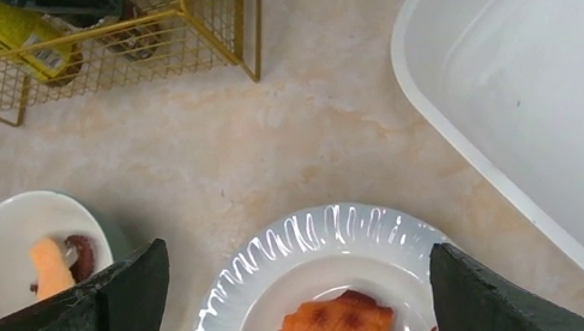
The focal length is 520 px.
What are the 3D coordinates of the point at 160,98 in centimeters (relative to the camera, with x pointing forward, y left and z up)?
(45.6, 11.4, 5.7)

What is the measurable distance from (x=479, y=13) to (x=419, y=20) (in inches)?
2.70

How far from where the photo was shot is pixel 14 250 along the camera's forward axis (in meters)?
0.414

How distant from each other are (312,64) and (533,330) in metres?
0.346

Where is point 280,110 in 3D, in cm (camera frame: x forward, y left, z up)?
(41.0, 0.9, 4.2)

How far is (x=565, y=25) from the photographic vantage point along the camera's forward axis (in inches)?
13.61

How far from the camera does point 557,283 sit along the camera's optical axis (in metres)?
0.308

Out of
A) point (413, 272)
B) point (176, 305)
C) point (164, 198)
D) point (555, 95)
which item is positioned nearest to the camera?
point (413, 272)

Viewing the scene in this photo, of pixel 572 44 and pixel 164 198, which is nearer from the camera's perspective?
pixel 572 44

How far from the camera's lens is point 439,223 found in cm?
34.3

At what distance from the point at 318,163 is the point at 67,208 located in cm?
19.0

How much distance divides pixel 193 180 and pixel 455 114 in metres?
0.208

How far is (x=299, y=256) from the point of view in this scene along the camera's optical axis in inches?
13.27

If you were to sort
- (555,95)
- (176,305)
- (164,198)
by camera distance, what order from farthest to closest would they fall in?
(164,198)
(176,305)
(555,95)

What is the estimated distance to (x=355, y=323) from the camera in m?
0.320

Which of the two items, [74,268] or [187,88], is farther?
[187,88]

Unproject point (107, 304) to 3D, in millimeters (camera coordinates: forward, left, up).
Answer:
(104, 37, -28)

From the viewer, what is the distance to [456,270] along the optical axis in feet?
0.401

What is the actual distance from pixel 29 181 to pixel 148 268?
1.346 feet

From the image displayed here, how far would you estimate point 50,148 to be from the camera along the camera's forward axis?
0.487 metres

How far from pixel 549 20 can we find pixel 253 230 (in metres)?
0.257

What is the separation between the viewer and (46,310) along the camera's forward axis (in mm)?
95
